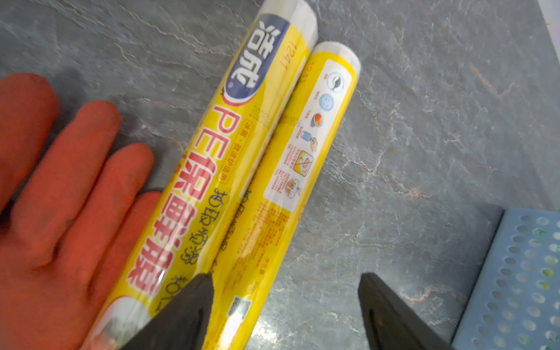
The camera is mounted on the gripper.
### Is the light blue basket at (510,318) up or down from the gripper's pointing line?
Go down.

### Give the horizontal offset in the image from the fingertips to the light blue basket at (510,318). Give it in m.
0.255 m to the right, more or less.

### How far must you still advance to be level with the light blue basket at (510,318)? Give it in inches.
Close to 2.5 in.

